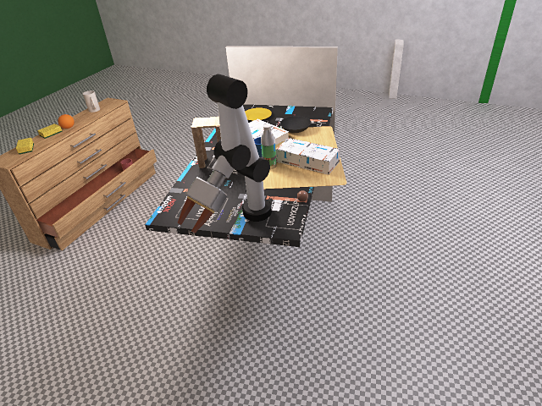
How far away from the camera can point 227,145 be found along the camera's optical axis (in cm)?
118.0

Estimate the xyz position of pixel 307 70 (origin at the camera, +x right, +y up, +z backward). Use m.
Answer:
(0.186, 0.669, -2.041)

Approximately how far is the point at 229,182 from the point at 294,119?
55.5 centimetres

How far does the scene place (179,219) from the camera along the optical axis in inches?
47.26

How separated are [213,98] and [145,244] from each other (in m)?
1.407

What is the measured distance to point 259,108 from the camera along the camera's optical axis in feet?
6.871

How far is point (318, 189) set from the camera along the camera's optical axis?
246.2 centimetres

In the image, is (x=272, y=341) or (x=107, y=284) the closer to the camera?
(x=272, y=341)

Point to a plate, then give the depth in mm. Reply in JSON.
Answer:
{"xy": [257, 113], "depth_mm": 2075}

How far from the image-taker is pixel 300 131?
185.4 cm

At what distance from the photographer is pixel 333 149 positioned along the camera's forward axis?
1.623 meters

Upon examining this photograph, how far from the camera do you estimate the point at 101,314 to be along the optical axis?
6.257 ft

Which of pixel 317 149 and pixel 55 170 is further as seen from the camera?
pixel 55 170

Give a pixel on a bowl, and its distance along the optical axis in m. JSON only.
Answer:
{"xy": [295, 123], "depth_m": 1.945}

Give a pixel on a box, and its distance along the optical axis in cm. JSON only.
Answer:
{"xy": [308, 156], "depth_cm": 159.2}

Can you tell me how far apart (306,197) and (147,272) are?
1.089m

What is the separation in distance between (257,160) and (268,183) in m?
0.310

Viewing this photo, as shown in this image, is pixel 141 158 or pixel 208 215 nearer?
pixel 208 215

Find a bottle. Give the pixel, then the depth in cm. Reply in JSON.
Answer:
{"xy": [268, 146], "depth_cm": 158.1}

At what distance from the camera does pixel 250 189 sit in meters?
1.330

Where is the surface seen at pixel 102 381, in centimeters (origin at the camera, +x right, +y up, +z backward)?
(-67.9, -72.3, -163.2)
